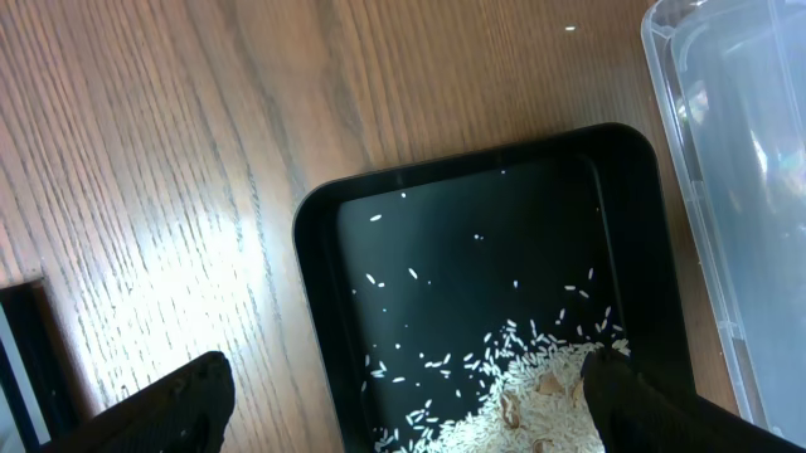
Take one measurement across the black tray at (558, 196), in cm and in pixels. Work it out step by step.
Real span ≈ 19.1 cm
Edge pixels: (313, 319), (670, 253)
Span in the image = sqrt((670 - 313)^2 + (319 - 253)^2) = 363 px
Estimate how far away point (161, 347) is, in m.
0.228
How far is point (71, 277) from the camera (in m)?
0.222
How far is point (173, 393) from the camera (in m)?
0.074
